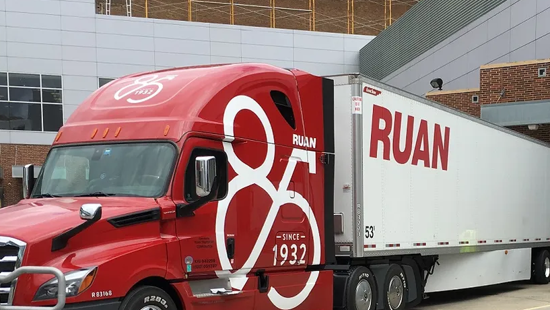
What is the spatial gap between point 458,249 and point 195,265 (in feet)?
24.0

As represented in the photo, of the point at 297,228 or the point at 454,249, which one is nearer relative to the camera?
the point at 297,228

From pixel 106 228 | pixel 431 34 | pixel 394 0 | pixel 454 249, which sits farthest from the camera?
pixel 394 0

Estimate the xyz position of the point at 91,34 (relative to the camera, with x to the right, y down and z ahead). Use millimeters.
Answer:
(-9665, -6354, 37480)

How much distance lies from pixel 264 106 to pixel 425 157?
4367 mm

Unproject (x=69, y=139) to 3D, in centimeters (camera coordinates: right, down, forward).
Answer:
(-253, -19, 870)

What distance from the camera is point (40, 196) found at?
837 cm

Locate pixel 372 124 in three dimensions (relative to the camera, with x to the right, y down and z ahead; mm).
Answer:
(1548, -485, 11002)

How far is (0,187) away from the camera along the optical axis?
36.4m

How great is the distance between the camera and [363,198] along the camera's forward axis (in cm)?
1072

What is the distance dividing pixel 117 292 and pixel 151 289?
21.0 inches

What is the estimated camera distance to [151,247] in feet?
24.4

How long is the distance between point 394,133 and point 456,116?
2638mm

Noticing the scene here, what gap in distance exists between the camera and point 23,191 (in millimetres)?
9266

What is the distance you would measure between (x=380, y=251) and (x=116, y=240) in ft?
17.0

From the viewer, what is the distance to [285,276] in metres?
9.48

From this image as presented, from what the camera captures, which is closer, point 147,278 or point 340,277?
point 147,278

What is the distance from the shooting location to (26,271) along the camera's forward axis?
6480 millimetres

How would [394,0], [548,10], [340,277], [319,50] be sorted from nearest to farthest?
1. [340,277]
2. [548,10]
3. [319,50]
4. [394,0]

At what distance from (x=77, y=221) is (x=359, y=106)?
5.16 meters

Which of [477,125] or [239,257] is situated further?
[477,125]

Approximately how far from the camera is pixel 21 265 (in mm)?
6612

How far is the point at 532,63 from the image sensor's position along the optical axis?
75.2 feet
